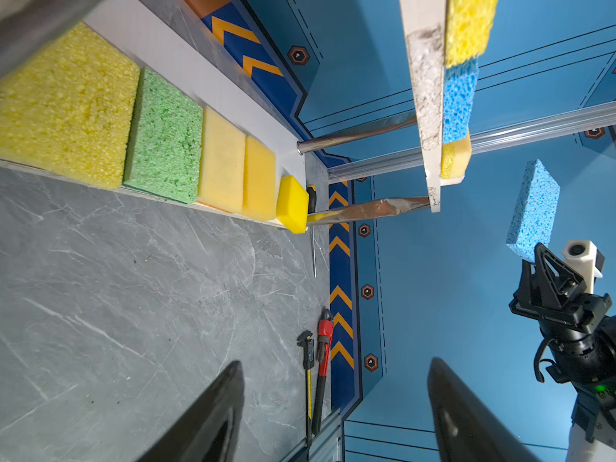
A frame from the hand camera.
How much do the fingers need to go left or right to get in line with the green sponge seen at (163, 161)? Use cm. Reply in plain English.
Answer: The lateral shift required before the jaws line up with the green sponge seen at (163, 161) is 17.4 centimeters to the left.
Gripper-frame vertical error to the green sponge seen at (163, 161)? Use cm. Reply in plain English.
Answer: The up/down move of the end effector in its own frame that lines it up with the green sponge seen at (163, 161) is 2.5 centimeters up.
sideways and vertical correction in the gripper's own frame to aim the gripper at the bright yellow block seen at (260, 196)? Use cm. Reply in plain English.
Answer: To line the gripper up with the bright yellow block seen at (260, 196) in its own frame, it should move 11.3 centimeters to the left and 5.2 centimeters down.
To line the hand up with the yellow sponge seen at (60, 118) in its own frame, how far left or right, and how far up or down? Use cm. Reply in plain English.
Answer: In the gripper frame, pointing the fingers straight at the yellow sponge seen at (60, 118) calls for a shift of 20.6 centimeters to the left and 6.9 centimeters up.
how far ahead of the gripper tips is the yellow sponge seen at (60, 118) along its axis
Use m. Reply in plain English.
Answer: For the fingertips to be even with the yellow sponge seen at (60, 118), the arm must advance 0.150 meters.
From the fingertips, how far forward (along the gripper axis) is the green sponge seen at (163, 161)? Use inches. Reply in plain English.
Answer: The approach-axis offset between the TCP and the green sponge seen at (163, 161) is 8.1 inches.
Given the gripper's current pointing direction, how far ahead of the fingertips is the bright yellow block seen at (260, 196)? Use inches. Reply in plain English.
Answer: Depth-wise, along the approach, the bright yellow block seen at (260, 196) lies in front of the fingers by 12.4 inches.
